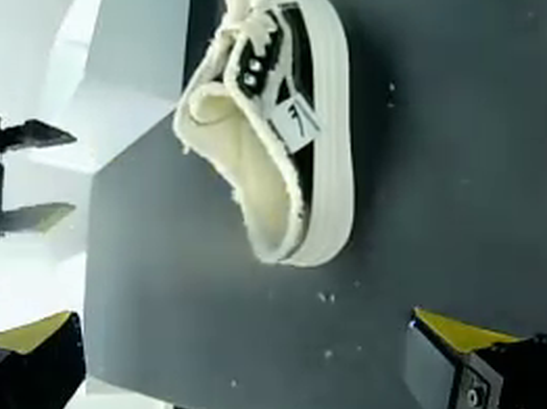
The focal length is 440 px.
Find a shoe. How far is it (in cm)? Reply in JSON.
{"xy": [276, 117], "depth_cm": 30.6}
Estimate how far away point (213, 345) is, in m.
0.418
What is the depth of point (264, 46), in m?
0.329
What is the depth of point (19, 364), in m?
0.074
